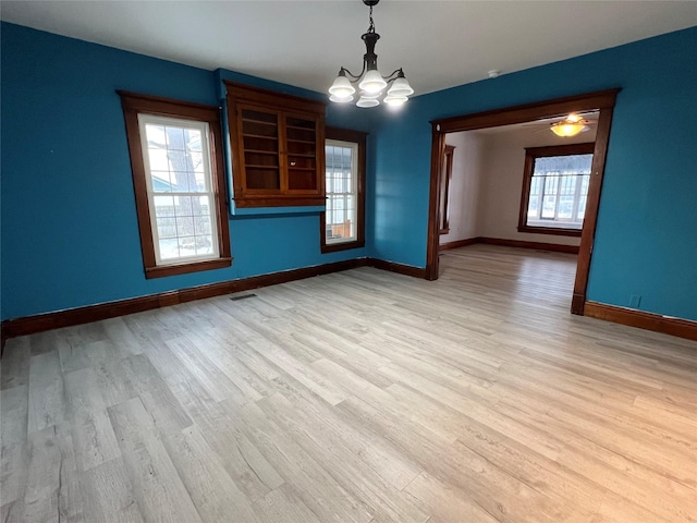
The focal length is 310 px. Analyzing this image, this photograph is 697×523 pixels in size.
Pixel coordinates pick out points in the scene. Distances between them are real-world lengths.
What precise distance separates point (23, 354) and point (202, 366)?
1621 millimetres

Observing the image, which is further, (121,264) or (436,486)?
(121,264)

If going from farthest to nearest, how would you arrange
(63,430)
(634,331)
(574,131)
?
1. (574,131)
2. (634,331)
3. (63,430)

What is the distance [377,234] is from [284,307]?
8.70ft

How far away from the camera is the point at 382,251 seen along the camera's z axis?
5879mm

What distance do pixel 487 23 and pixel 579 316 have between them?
3215 mm

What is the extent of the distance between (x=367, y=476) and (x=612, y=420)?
63.2 inches

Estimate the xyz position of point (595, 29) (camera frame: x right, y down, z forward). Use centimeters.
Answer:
(223, -209, 284)

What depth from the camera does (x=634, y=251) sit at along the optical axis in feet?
10.8

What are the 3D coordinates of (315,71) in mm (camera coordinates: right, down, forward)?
(-413, -2361, 3908)

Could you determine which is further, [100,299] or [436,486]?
[100,299]

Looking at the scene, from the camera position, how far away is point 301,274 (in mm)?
5172

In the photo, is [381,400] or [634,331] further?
[634,331]

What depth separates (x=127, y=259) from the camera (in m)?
3.60

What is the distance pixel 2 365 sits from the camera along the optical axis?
8.32ft

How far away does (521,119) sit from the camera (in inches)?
153

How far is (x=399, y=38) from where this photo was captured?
3.02 m

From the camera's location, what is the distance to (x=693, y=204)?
2963 mm

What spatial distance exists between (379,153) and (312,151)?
4.60ft

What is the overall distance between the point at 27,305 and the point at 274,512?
133 inches

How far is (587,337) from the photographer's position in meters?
3.11

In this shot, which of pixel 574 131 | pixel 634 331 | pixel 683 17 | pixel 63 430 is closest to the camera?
pixel 63 430

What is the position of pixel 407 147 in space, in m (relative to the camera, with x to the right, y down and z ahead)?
(0.98, -1.88, 5.18)
